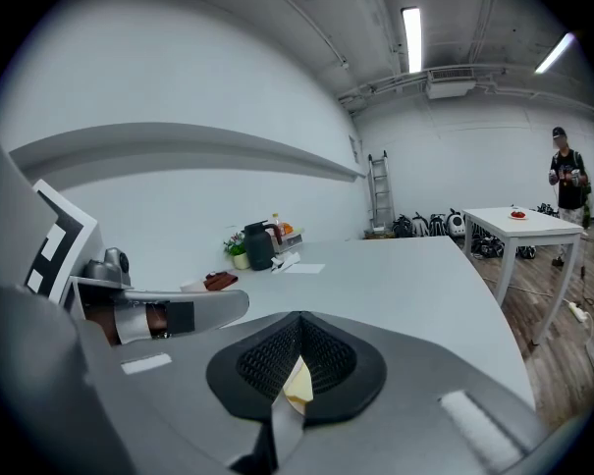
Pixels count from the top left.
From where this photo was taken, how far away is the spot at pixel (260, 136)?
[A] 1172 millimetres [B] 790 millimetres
B
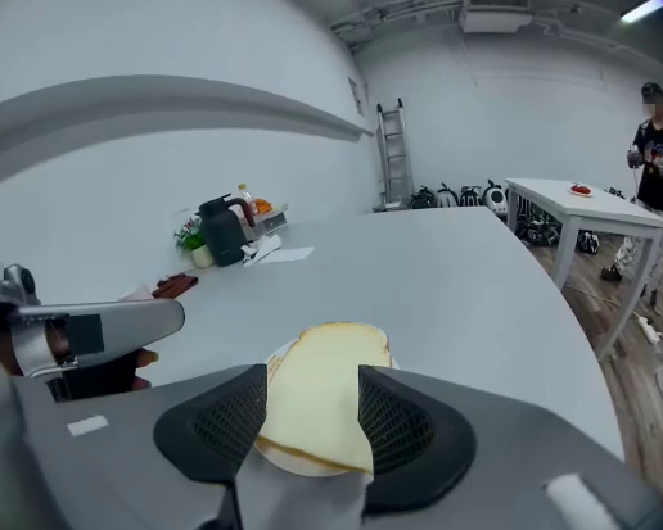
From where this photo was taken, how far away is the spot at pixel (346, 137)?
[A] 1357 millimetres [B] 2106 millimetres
B
